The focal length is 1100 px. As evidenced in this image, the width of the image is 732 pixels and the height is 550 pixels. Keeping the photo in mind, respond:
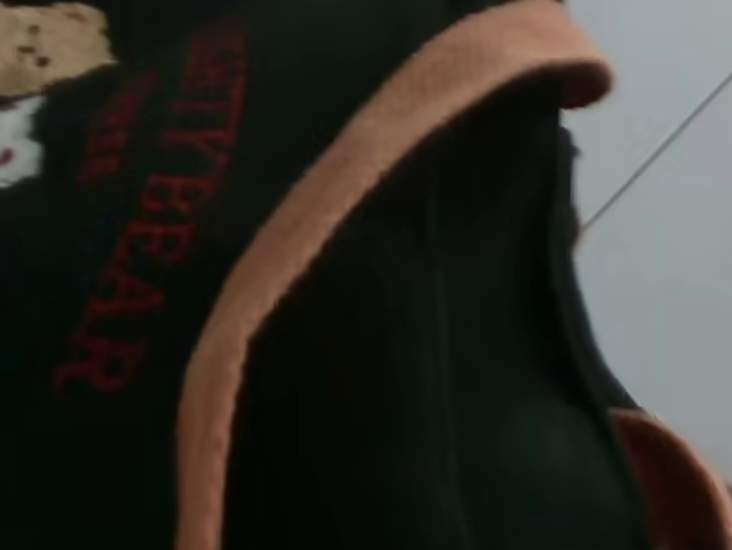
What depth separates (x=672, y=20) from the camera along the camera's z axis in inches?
27.10

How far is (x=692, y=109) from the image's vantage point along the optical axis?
654mm

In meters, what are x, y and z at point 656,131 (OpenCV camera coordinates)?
(0.176, -0.087, 0.656)

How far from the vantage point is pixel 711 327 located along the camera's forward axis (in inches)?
23.26

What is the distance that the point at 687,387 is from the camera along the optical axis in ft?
1.904

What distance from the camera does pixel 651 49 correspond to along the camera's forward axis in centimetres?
68.4

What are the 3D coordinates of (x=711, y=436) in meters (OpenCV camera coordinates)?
(0.180, 0.085, 0.565)

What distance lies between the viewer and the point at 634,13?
701 millimetres

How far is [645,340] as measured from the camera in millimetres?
600

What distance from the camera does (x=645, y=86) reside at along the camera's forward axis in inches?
26.49

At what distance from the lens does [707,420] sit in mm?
570
